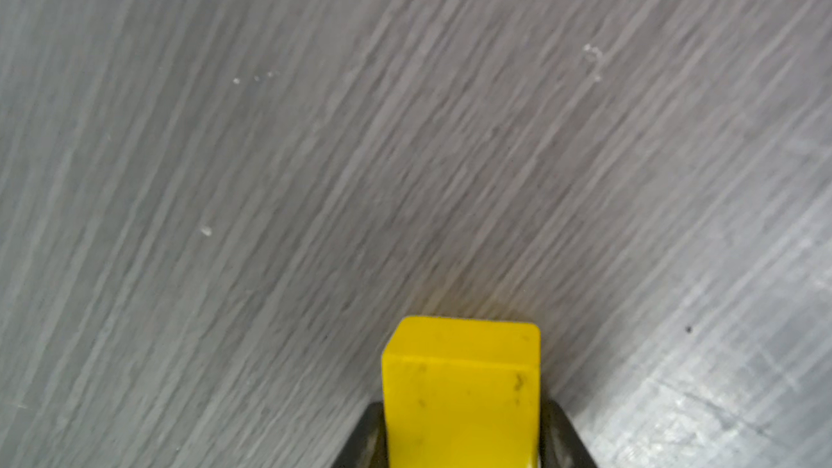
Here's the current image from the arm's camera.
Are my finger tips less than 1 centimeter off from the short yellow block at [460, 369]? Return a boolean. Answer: False
